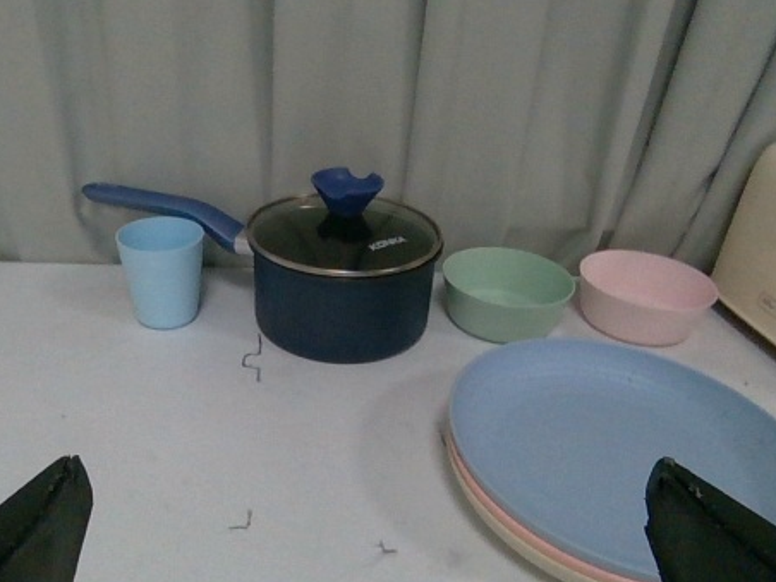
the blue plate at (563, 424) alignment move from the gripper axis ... right: 0.187 metres, down: 0.243 metres
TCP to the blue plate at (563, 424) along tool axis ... 0.310 metres
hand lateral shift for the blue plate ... right: 0.187 metres
